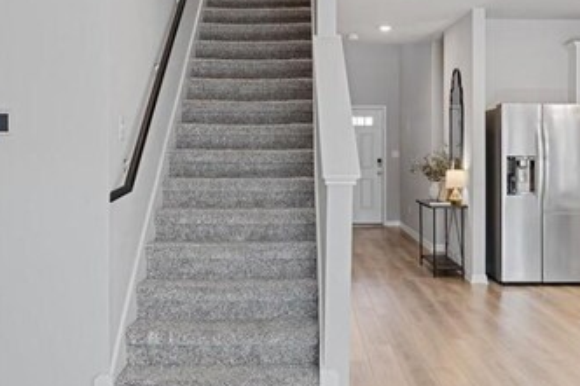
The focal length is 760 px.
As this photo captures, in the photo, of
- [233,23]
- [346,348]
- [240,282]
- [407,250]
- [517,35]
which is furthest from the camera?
[407,250]

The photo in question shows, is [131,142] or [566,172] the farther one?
[566,172]

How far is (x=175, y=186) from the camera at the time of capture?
4900 millimetres

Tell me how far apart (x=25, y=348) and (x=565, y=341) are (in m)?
3.47

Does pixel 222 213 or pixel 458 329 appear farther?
pixel 458 329

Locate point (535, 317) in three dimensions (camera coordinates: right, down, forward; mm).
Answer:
(1911, 963, 5930)

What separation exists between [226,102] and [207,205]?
1.11 metres

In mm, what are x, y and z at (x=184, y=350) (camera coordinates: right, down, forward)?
(-535, 796, 3946)

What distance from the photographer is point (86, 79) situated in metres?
3.62

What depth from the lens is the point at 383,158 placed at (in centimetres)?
1210

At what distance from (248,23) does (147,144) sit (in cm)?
250

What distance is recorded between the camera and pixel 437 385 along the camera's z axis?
14.0 ft

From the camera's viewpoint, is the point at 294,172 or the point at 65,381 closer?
the point at 65,381

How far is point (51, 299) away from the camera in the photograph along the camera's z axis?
3.67m

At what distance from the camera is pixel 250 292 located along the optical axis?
420 centimetres

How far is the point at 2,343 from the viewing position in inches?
145

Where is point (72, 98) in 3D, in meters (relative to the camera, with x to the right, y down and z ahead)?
(-1.02, -0.45, 3.62)

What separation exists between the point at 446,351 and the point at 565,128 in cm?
328

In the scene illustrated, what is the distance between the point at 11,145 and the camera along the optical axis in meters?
3.63

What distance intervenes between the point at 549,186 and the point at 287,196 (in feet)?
11.4

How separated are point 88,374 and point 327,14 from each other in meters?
2.50

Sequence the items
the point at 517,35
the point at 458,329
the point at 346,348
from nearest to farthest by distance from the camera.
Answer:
the point at 346,348 → the point at 458,329 → the point at 517,35

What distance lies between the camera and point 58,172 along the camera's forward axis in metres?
3.64
